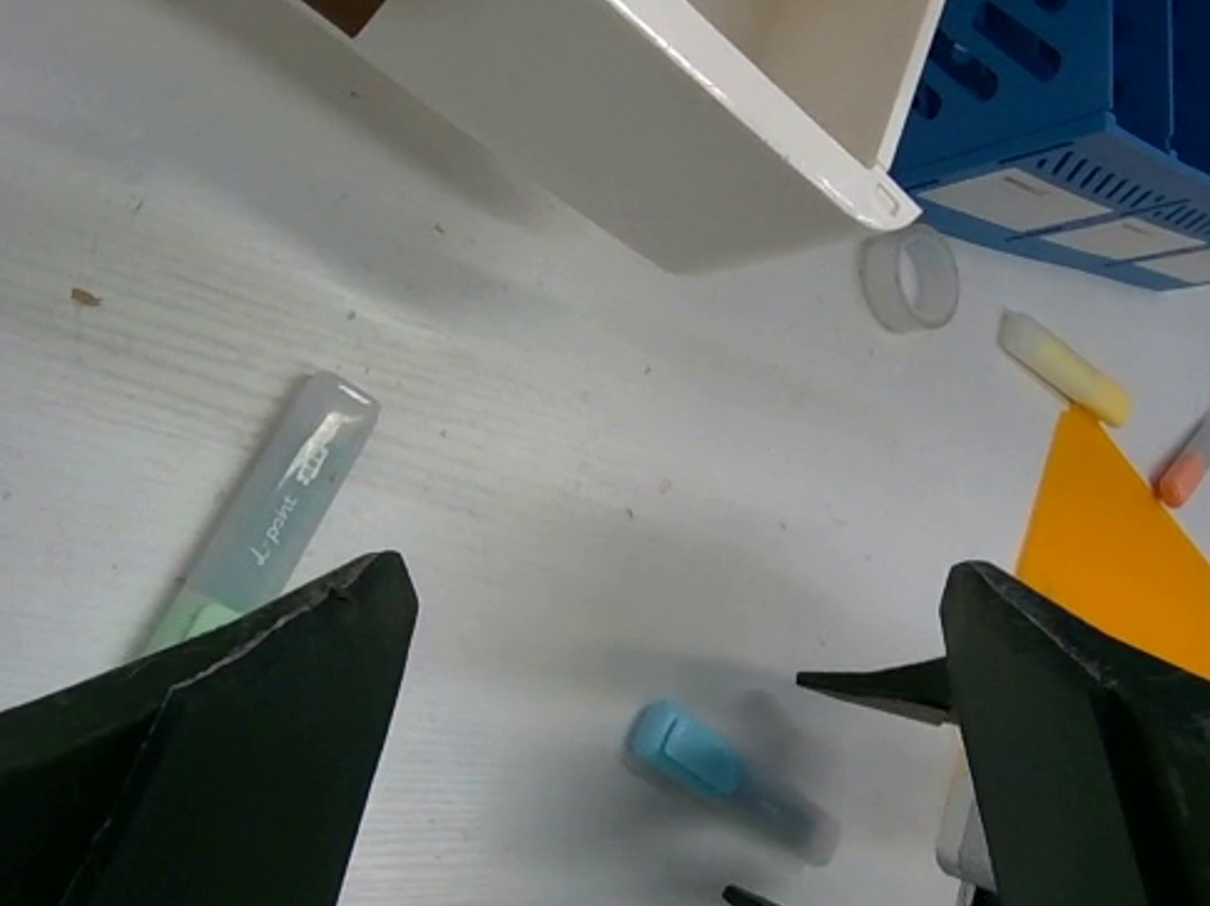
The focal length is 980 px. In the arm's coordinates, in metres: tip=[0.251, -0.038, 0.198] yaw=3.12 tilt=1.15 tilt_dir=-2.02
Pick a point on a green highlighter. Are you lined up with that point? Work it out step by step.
Green highlighter: pixel (242, 568)
Spot straight below the gripper: (271, 567)
Offset right in the image: about -0.012 m
Offset up in the image: about 0.000 m
Image right, in the arm's axes = (cos(yaw), sin(yaw)) = (cos(3.12), sin(3.12)) = (-1.000, 0.022)
Image up, in the arm's axes = (-sin(yaw), cos(yaw)) = (-0.022, -1.000)
Move = offset right * image right + offset up * image up = -0.012 * (-1.000, 0.022) + 0.000 * (-0.022, -1.000) = (0.012, 0.000) m
New position = tip + move = (0.251, -0.038) + (0.012, 0.000) = (0.263, -0.038) m
Distance to move = sqrt(0.012^2 + 0.000^2) = 0.012 m
Lined up (within 0.02 m)? 0.012 < 0.02, so yes
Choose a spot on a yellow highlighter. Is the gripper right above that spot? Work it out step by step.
Yellow highlighter: pixel (1029, 339)
Spot straight below the gripper: (271, 567)
Offset right in the image: about 0.383 m
Offset up in the image: about 0.123 m
Image right, in the arm's axes = (cos(yaw), sin(yaw)) = (cos(3.12), sin(3.12)) = (-1.000, 0.022)
Image up, in the arm's axes = (-sin(yaw), cos(yaw)) = (-0.022, -1.000)
Move = offset right * image right + offset up * image up = 0.383 * (-1.000, 0.022) + 0.123 * (-0.022, -1.000) = (-0.386, -0.115) m
New position = tip + move = (0.251, -0.038) + (-0.386, -0.115) = (-0.135, -0.153) m
Distance to move = sqrt((-0.386)^2 + (-0.115)^2) = 0.403 m
Lined up (within 0.02 m)? 0.403 >= 0.02, so no
